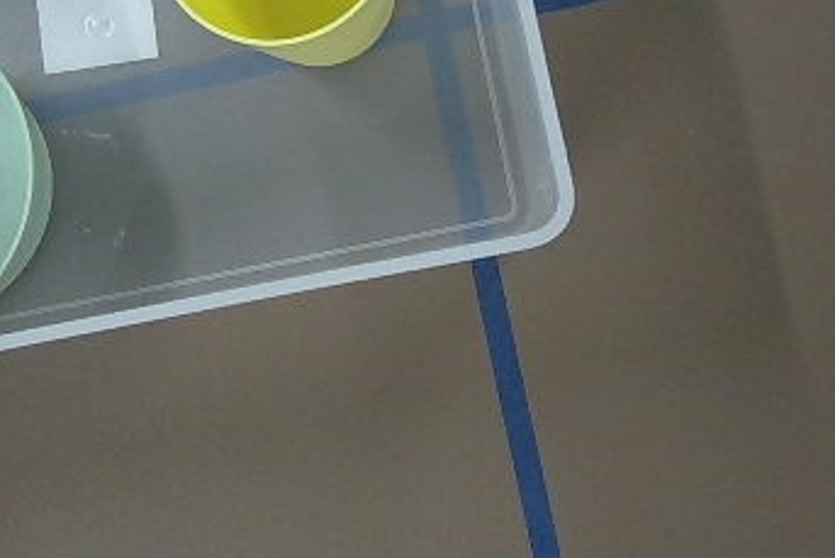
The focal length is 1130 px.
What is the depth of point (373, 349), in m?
0.417
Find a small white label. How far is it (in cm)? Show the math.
Location: (93, 20)
Edge pixels: (39, 31), (152, 14)
Span in the image = √((152 − 39)² + (31 − 14)²) = 114 px
Real span ≈ 4.4 cm
Distance = focal length × real span / span in the image = 1130 × 4.4 / 114 = 43.6 cm
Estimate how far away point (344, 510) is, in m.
0.412
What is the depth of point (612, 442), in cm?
41.0
